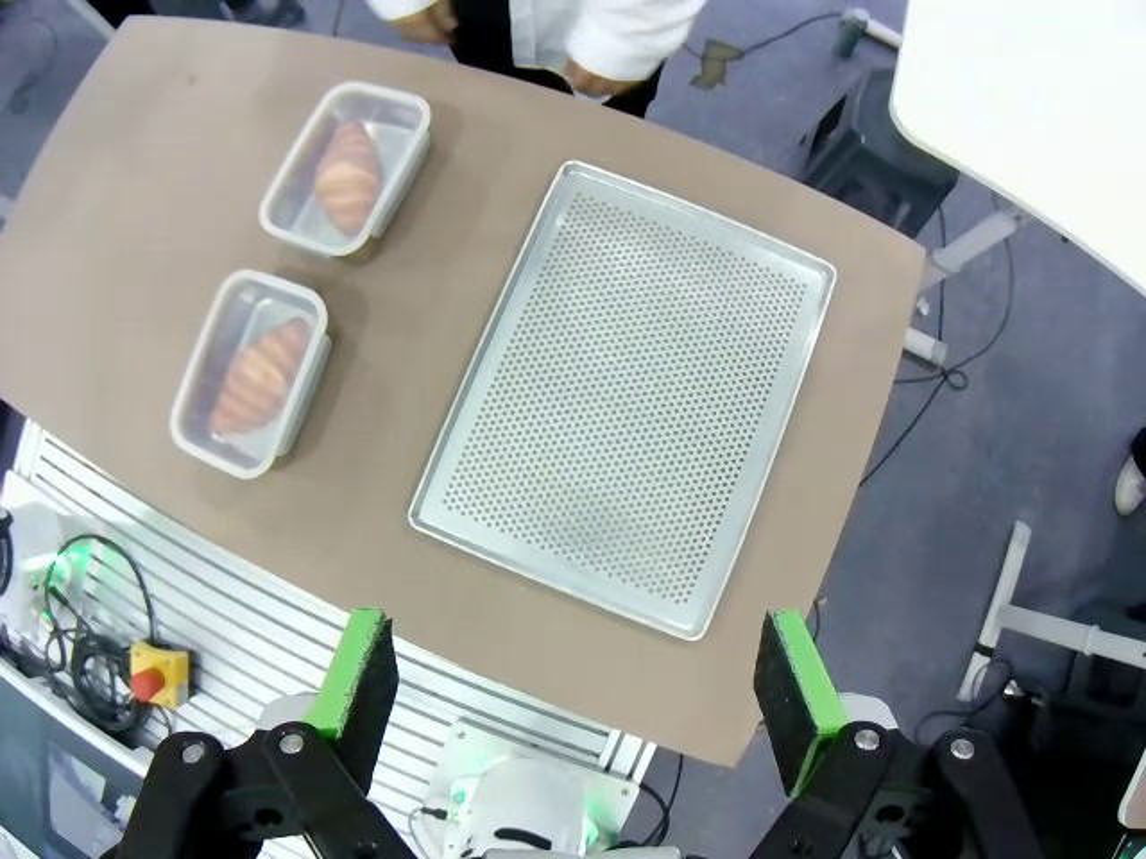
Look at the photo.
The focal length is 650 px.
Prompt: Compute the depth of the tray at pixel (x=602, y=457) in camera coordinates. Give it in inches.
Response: 24.4 in

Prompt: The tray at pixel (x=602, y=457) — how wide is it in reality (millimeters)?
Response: 307 mm

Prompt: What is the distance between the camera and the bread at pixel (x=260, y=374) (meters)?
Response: 0.599 m

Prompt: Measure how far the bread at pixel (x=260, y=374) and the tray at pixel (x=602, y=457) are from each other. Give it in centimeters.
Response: 35.3 cm

